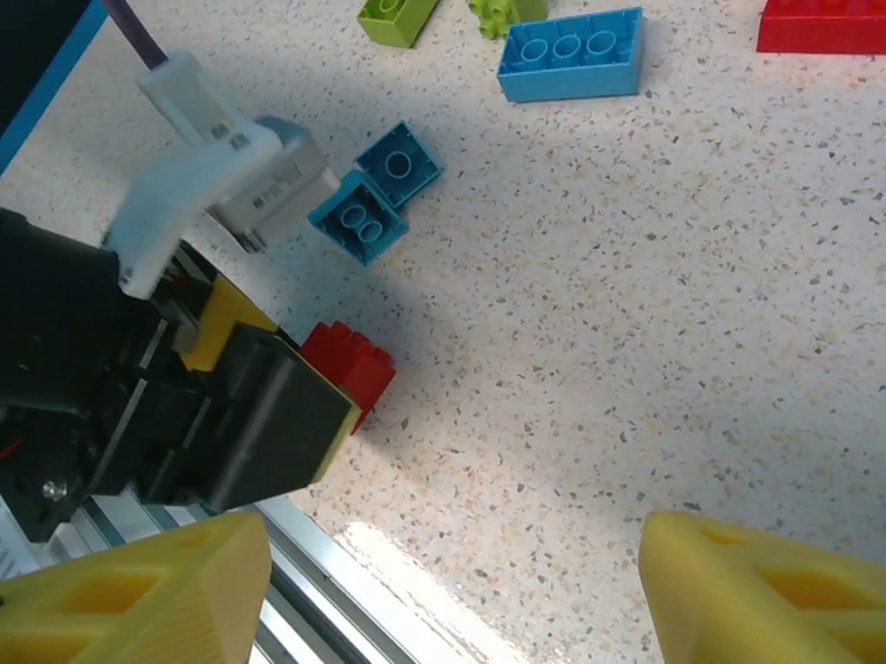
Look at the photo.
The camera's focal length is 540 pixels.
Q: If x runs from the photo's left edge rightward, is the blue brick @ <576, 56>'s x minus the long green brick @ <392, 21>'s x positive?
A: Yes.
Q: A box must be placed so both the long green brick @ <392, 21> and the blue brick @ <576, 56> are to its right in the image. Which one should it sit just beside, the blue brick @ <576, 56> or the long green brick @ <392, 21>?
A: The long green brick.
